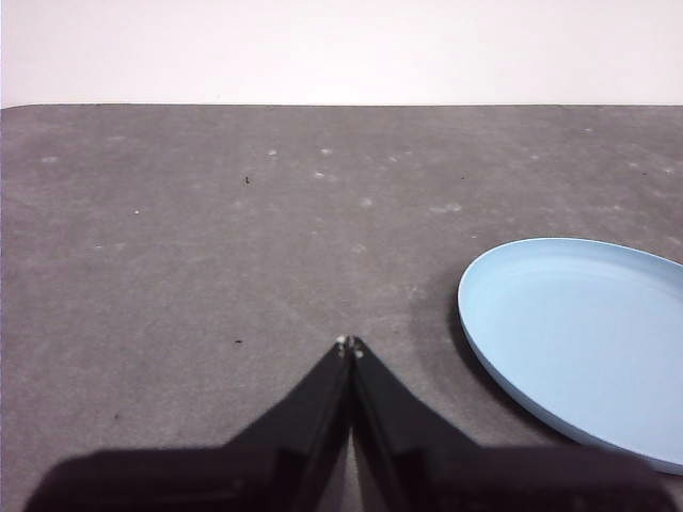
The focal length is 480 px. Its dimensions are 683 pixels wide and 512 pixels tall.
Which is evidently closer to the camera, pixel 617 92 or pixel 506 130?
pixel 506 130

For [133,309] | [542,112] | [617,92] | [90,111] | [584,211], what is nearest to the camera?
[133,309]

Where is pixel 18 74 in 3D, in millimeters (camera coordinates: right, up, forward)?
(-461, 255, 675)

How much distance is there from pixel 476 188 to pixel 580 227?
0.11m

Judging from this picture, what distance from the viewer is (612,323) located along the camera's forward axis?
329 millimetres

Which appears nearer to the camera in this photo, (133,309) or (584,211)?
(133,309)

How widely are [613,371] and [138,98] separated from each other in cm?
70.4

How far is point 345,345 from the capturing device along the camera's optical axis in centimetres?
12.2

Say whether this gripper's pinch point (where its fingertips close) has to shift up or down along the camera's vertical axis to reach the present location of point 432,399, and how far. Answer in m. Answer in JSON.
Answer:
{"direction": "down", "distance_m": 0.053}

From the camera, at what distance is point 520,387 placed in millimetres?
253

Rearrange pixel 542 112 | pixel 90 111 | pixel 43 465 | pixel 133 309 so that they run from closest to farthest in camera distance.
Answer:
pixel 43 465, pixel 133 309, pixel 90 111, pixel 542 112

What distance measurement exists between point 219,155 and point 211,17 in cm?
24.4

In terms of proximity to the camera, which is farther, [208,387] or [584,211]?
[584,211]

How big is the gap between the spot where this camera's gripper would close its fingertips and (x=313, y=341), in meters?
0.18

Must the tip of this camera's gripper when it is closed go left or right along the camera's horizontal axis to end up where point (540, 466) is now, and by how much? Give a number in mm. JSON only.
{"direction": "right", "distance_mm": 21}

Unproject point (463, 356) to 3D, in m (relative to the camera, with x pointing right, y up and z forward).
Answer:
(0.071, -0.063, 0.303)

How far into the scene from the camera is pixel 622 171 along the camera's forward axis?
586mm

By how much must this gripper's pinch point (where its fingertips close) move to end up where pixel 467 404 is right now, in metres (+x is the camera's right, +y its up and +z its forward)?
(0.066, -0.056, 0.139)

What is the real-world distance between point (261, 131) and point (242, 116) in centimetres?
7.1

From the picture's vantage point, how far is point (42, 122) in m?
0.64

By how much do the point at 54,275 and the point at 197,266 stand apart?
99 millimetres

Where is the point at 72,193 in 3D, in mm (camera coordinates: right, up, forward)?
(-265, 61, 465)

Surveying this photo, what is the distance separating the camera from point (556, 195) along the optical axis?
520mm

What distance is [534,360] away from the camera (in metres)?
0.30

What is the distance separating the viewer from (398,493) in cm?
6.9

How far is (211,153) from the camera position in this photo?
1.877 ft

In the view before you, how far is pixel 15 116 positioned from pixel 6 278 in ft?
1.38
